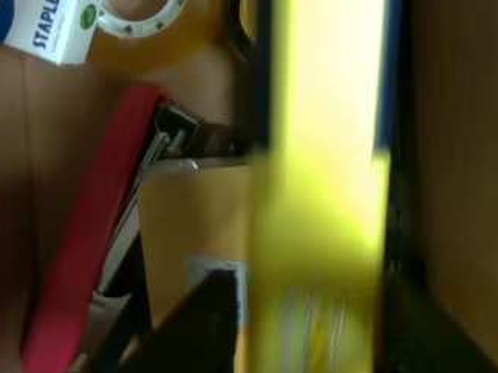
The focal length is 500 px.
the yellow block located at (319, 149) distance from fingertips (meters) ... 0.035
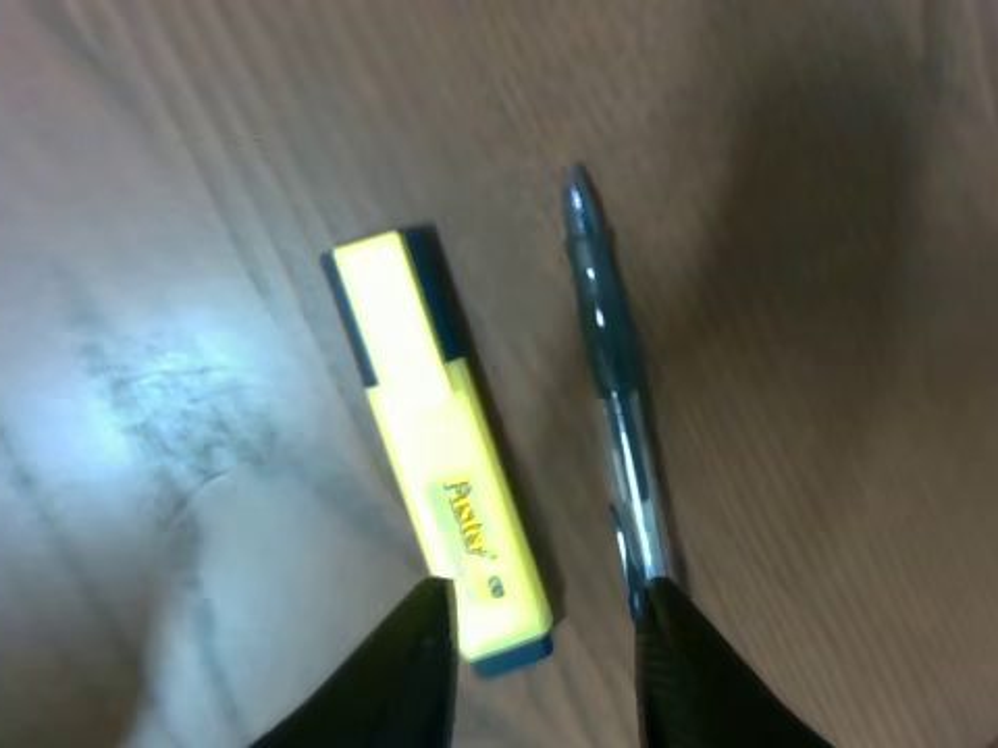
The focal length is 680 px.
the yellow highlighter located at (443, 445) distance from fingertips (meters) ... 0.074
